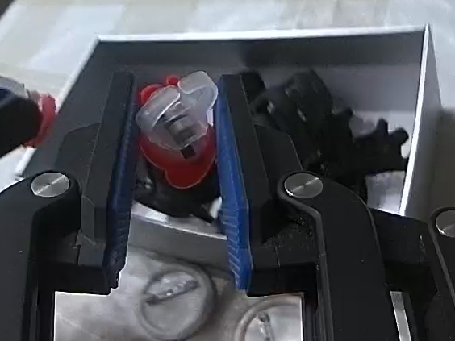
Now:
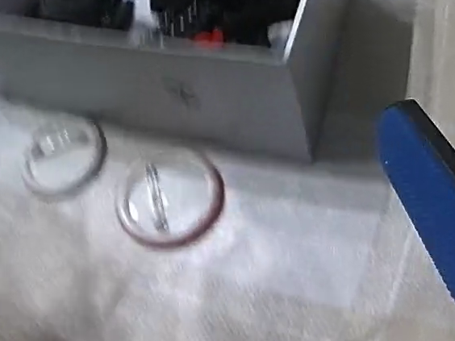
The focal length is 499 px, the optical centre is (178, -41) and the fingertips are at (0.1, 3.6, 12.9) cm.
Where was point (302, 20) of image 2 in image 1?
[411, 182]
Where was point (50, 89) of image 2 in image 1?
[159, 244]
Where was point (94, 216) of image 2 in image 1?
out of view
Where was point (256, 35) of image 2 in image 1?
[355, 185]
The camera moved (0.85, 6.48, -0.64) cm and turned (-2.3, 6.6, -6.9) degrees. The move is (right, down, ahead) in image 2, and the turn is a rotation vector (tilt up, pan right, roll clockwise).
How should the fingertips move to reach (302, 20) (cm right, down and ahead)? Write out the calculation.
In image 1: (411, 182)
Lens distortion: too large to triangulate
Depth ≈ 15.0 cm
Right of the camera = (x − centre x) × depth ÷ focal length = (302 − 178) × 15.0 ÷ 499 = 3.7 cm
Down from the camera = (y − centre y) × depth ÷ focal length = (20 − (-41)) × 15.0 ÷ 499 = 1.8 cm
From the fingertips = (right, down, depth) − fingertips = (3.7, 1.8, 15.0) − (0.1, 3.6, 12.9) = (3.6, -1.8, 2.1) cm
Between the fingers? no
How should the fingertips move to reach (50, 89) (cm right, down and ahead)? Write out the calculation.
In image 1: (159, 244)
Lens distortion: too large to triangulate
Depth ≈ 21.6 cm
Right of the camera ≈ -5.8 cm
Down from the camera ≈ 5.9 cm
From the fingertips = (right, down, depth) − fingertips = (-5.8, 5.9, 21.6) − (0.1, 3.6, 12.9) = (-5.9, 2.3, 8.7) cm
Between the fingers? no
